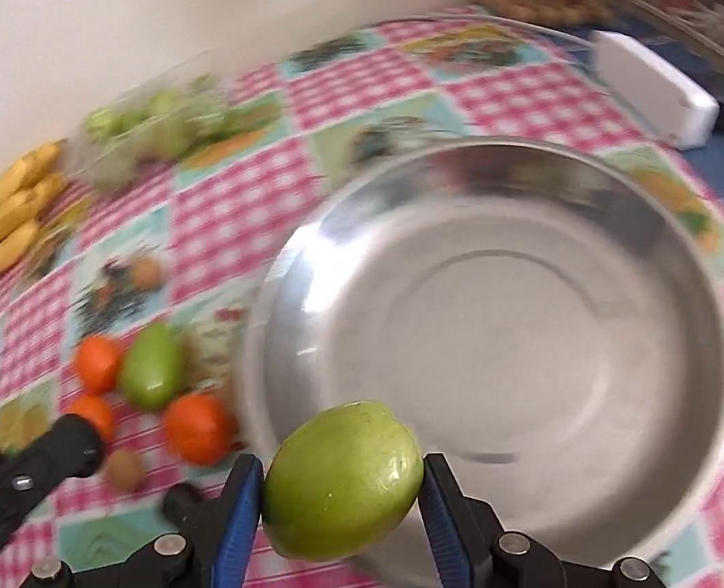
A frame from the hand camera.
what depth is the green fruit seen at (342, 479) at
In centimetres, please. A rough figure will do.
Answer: 9 cm
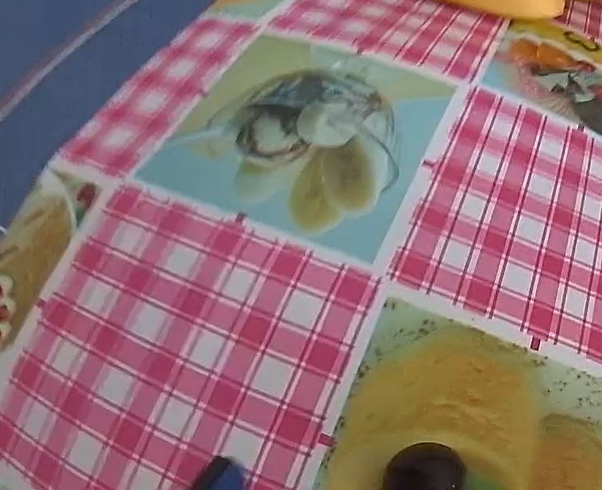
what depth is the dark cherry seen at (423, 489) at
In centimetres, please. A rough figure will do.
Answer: 12 cm
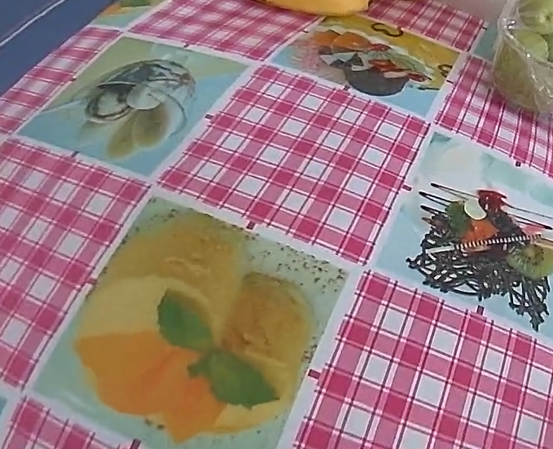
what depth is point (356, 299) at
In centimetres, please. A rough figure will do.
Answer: 23 cm
